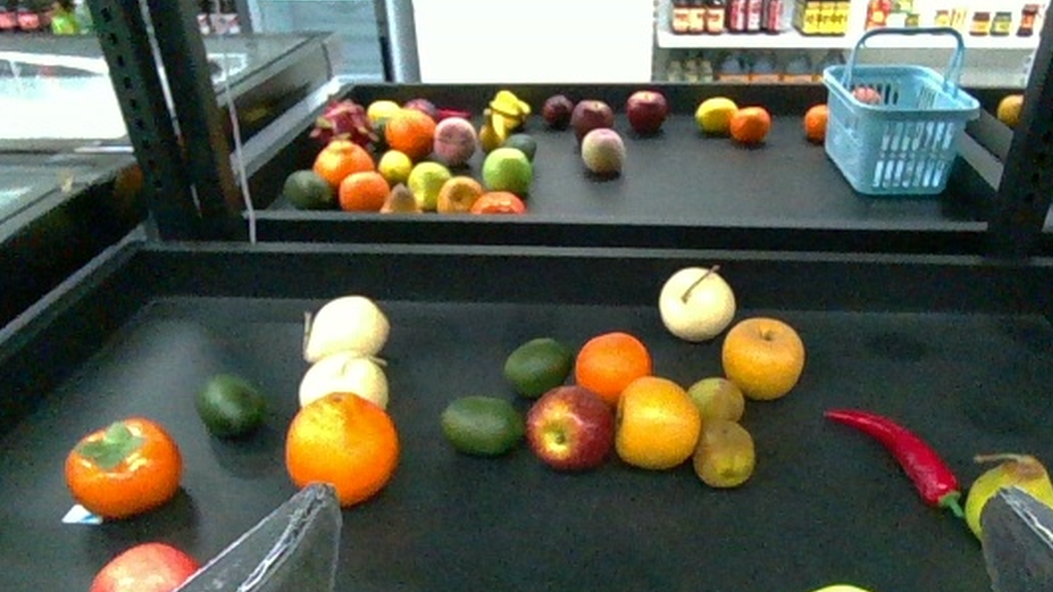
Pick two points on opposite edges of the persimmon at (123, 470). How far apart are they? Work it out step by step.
True size ~ 8.1 cm
Opposite edges: (109, 426), (138, 514)
Size in the image = sqrt((138 - 109)**2 + (514 - 426)**2) = 93 px
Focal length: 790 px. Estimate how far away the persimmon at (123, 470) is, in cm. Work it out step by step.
Depth = focal length * true size / size in the image = 790 * 8.1 / 93 = 68.8 cm
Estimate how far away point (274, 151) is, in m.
1.370
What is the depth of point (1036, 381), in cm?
86.3
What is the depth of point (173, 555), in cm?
56.8
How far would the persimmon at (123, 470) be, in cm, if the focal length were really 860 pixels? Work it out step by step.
Depth = focal length * true size / size in the image = 860 * 8.1 / 93 = 74.9 cm
